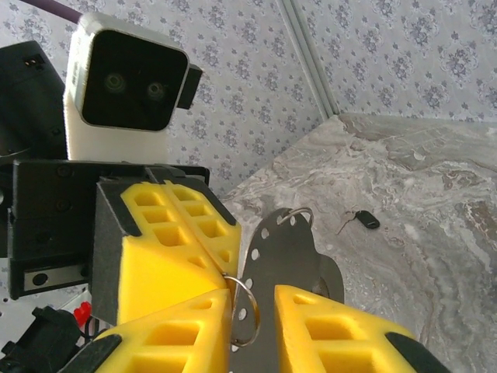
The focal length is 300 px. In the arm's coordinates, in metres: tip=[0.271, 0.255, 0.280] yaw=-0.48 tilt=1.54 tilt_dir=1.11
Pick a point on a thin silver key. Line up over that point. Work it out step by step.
Thin silver key: at (349, 215)
Spot straight below the gripper: below the image
Offset right in the image ≈ 0.060 m
Offset up in the image ≈ 0.348 m
Image right, in the arm's axes = (cos(yaw), sin(yaw)) = (cos(-0.48), sin(-0.48)) = (0.887, -0.462)
Image up, in the arm's axes = (-sin(yaw), cos(yaw)) = (0.462, 0.887)
Move = offset right × image right + offset up × image up = 0.060 × (0.887, -0.462) + 0.348 × (0.462, 0.887) = (0.214, 0.281) m
Target = tip + move = (0.271, 0.255) + (0.214, 0.281) = (0.485, 0.536) m
Distance to move = √(0.214² + 0.281²) = 0.353 m
Already lined up (within 0.02 m)? 0.353 ≥ 0.02, so no
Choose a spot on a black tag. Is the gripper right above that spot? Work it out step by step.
Black tag: at (365, 217)
Spot straight below the gripper: below the image
Offset right in the image ≈ 0.079 m
Offset up in the image ≈ 0.326 m
Image right, in the arm's axes = (cos(yaw), sin(yaw)) = (cos(-0.48), sin(-0.48)) = (0.887, -0.462)
Image up, in the arm's axes = (-sin(yaw), cos(yaw)) = (0.462, 0.887)
Move = offset right × image right + offset up × image up = 0.079 × (0.887, -0.462) + 0.326 × (0.462, 0.887) = (0.221, 0.253) m
Target = tip + move = (0.271, 0.255) + (0.221, 0.253) = (0.492, 0.508) m
Distance to move = √(0.221² + 0.253²) = 0.336 m
Lined up (within 0.02 m)? 0.336 ≥ 0.02, so no
